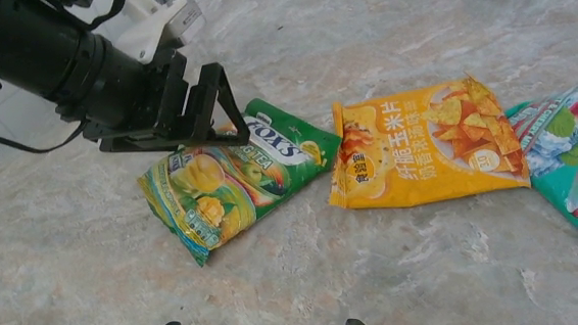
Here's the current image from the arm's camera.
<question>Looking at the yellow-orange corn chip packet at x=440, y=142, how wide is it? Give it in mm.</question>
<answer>Close to 138 mm.</answer>
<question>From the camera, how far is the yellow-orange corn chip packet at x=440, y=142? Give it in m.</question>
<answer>It's 0.328 m away.</answer>
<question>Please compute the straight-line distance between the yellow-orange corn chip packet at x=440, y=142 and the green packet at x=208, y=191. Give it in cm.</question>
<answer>They're about 19.8 cm apart.</answer>
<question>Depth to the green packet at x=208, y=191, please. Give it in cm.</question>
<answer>Approximately 34.6 cm.</answer>
